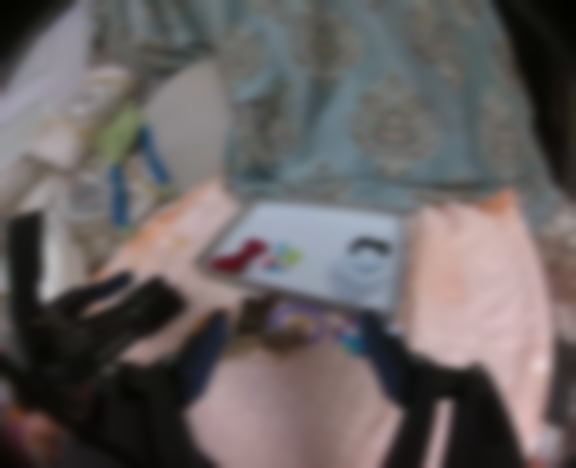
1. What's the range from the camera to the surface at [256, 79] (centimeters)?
43.8
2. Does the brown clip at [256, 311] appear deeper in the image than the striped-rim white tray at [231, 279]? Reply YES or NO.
NO
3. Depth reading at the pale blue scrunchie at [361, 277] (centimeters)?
25.8
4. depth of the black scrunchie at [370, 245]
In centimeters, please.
35.1
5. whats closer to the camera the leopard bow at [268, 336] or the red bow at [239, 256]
leopard bow
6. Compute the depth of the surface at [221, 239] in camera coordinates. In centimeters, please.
41.9
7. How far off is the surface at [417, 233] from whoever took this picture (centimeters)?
33.6
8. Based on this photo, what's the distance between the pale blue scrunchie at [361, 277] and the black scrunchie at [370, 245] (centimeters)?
11.2
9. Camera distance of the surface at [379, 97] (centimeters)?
38.2
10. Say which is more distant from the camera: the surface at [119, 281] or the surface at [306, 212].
surface at [306, 212]
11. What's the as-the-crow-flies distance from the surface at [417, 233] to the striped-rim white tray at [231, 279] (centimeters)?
31.8
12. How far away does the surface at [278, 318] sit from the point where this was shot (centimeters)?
29.3
